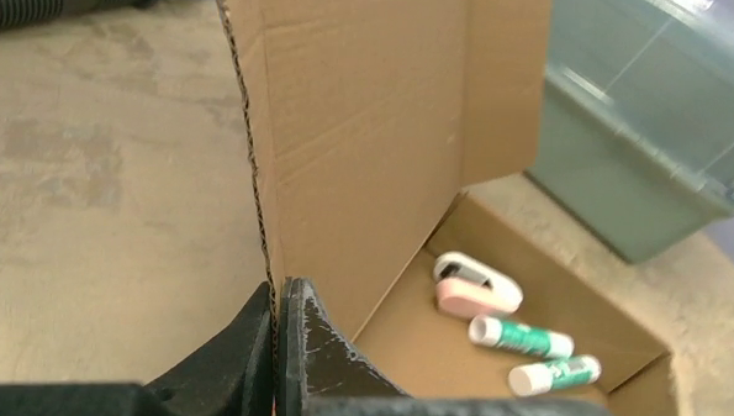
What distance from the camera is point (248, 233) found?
36.1cm

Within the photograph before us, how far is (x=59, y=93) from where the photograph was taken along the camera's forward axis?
0.367 m

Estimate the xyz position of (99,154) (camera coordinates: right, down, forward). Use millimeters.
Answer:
(-184, -36, 346)

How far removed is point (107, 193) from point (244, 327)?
265mm

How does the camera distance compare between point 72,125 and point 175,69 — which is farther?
point 175,69

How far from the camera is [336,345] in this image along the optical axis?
10.0 cm

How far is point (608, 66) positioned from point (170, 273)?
44.0cm

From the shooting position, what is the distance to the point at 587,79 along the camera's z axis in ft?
1.745

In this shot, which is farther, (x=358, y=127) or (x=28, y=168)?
(x=28, y=168)

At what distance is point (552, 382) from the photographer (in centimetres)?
36.7

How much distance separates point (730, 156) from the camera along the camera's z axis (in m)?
0.490

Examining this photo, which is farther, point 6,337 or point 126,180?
point 126,180

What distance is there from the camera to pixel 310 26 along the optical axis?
6.20 inches

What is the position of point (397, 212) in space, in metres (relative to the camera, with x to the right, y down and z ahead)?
(0.015, 0.002, 0.267)

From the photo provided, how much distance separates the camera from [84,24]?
0.433 metres

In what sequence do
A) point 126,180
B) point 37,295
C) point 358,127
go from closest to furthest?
point 358,127
point 37,295
point 126,180

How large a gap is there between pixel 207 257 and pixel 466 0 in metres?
0.223

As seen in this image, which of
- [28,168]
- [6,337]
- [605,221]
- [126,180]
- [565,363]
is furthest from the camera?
[605,221]

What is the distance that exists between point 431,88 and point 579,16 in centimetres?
31.7

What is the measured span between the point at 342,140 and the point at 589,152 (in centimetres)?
42.4

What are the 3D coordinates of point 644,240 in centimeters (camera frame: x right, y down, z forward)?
(27.6, 3.2, 55.6)

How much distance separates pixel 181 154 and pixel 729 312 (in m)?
0.594

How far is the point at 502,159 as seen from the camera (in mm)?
396
